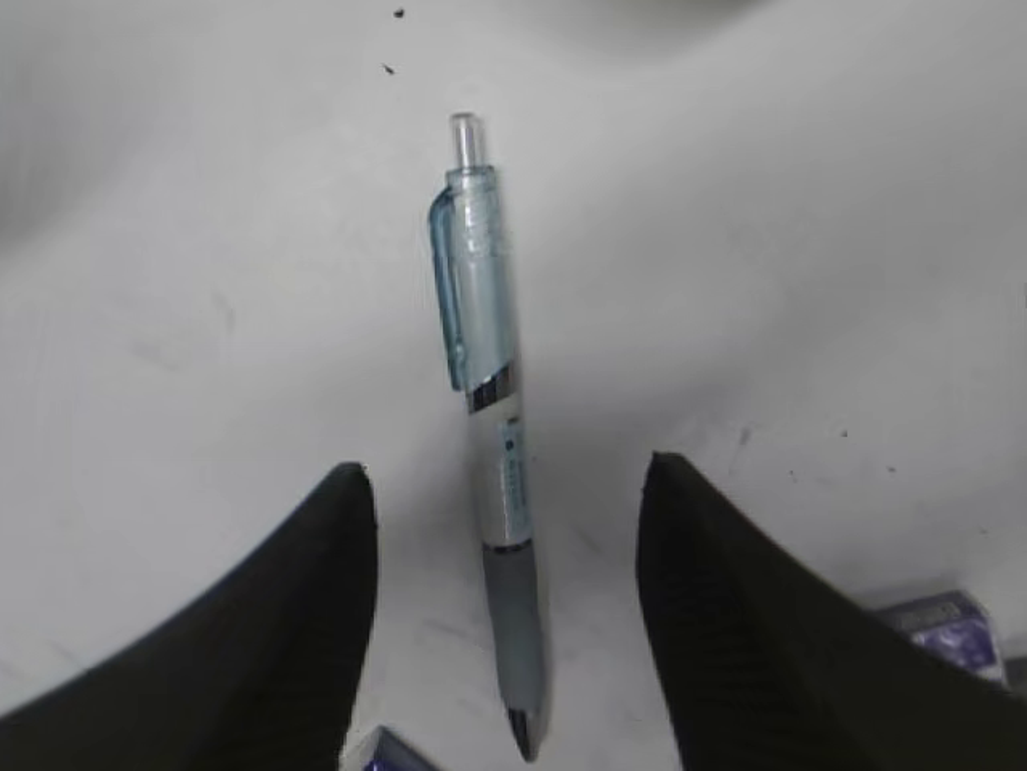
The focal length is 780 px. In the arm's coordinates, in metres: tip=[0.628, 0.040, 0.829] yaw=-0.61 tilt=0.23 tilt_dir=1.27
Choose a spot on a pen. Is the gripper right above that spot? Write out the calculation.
Pen: pixel (490, 418)
Spot straight below the gripper: (520, 436)
Offset right in the picture: about -0.006 m
Offset up in the picture: about 0.004 m
Picture right, in the arm's axes = (cos(yaw), sin(yaw)) = (cos(-0.61), sin(-0.61)) = (0.820, -0.573)
Picture up, in the arm's axes = (-sin(yaw), cos(yaw)) = (0.573, 0.820)
Move = offset right * picture right + offset up * picture up = -0.006 * (0.820, -0.573) + 0.004 * (0.573, 0.820) = (-0.003, 0.007) m
New position = tip + move = (0.628, 0.040) + (-0.003, 0.007) = (0.625, 0.047) m
Length of the move = sqrt((-0.003)^2 + 0.007^2) = 0.008 m
Lined up (within 0.02 m)? 0.008 < 0.02, so yes
